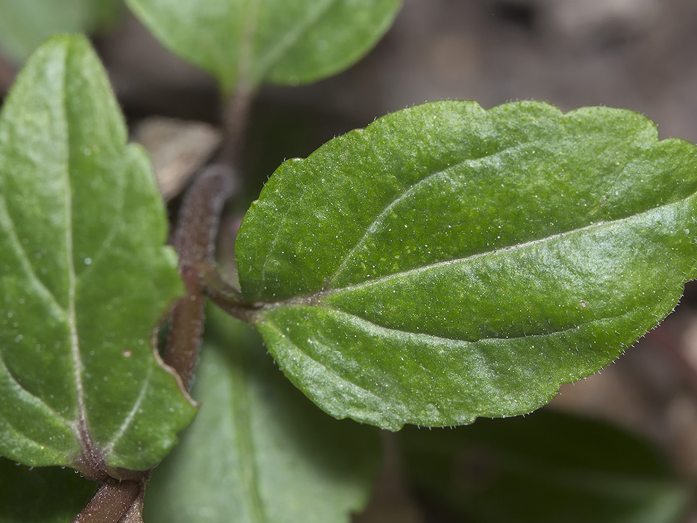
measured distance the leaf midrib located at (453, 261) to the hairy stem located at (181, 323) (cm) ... 1.7
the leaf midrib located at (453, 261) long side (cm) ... 2.4
